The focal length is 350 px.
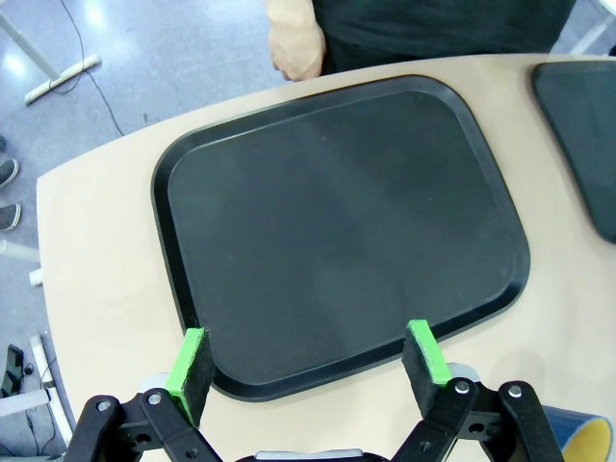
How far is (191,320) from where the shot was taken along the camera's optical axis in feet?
0.966

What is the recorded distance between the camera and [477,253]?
1.036 feet

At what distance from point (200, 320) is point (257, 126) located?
0.196 metres

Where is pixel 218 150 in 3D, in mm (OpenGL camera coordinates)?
(-87, 85, -331)

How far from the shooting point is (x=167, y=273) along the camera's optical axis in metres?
0.298

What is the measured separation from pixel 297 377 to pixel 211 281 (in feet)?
0.380

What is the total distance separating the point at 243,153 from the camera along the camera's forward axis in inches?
13.04

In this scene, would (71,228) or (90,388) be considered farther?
(71,228)

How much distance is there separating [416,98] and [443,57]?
11.8cm

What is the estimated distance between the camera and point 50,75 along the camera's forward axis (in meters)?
1.218

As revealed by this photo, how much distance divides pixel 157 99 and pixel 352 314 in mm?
1350

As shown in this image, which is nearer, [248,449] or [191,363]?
[191,363]

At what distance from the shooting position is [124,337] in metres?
0.297

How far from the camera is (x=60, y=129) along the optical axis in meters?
1.256

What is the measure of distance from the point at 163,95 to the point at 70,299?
1.237 meters

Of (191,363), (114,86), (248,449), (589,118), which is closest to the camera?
(191,363)

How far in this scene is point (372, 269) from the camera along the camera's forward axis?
311 mm

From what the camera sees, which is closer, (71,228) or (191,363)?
(191,363)

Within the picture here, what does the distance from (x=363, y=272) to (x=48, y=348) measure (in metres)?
1.442

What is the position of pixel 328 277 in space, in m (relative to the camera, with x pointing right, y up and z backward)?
(0.019, -0.037, -0.309)

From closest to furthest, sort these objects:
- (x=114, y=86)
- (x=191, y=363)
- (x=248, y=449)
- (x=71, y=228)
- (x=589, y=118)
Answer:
(x=191, y=363), (x=248, y=449), (x=71, y=228), (x=589, y=118), (x=114, y=86)

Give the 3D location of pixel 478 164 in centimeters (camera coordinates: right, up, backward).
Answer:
(18.2, 7.7, -33.5)

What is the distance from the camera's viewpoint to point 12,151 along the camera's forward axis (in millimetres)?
1235
